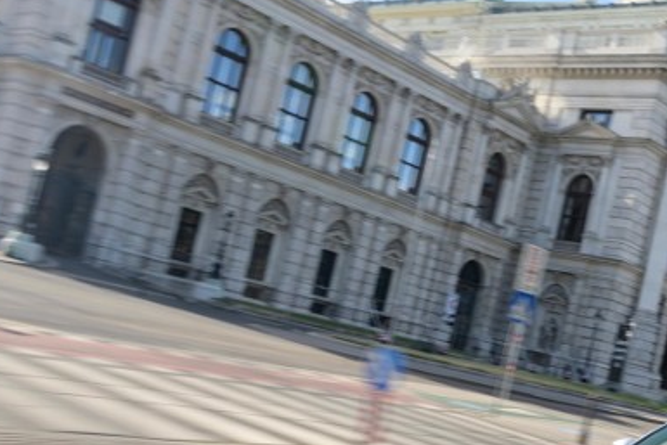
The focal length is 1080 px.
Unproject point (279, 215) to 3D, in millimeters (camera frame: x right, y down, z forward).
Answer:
(-2126, -256, 44988)

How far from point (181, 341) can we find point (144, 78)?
65.2 ft

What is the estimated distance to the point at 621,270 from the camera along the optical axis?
51.4m

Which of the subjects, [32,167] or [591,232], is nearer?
[32,167]

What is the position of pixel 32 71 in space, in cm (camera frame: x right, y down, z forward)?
(-956, -479, 3701)

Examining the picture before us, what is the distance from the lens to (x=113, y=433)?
10.6m

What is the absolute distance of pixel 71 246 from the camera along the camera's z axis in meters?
39.1

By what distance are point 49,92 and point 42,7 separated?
2.85m

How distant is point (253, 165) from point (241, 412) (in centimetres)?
3005

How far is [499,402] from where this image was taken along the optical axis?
85.5 ft

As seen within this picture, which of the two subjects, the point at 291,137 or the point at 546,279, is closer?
the point at 291,137

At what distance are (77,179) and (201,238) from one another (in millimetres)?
5386

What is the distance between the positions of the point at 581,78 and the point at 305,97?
16216 mm

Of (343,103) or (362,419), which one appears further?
(343,103)

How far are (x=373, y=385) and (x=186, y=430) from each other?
6.70ft

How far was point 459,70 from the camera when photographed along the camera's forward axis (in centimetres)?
5210

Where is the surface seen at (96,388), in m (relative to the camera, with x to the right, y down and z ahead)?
(-2.81, 2.01, 13.38)

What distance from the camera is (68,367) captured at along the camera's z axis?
577 inches

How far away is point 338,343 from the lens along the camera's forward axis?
33.7m

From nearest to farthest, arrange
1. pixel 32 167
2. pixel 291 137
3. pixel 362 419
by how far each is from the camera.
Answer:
pixel 362 419, pixel 32 167, pixel 291 137

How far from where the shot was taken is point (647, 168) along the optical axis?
2034 inches

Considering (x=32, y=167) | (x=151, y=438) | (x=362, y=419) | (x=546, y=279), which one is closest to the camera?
(x=151, y=438)

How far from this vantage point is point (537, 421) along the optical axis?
23249 millimetres
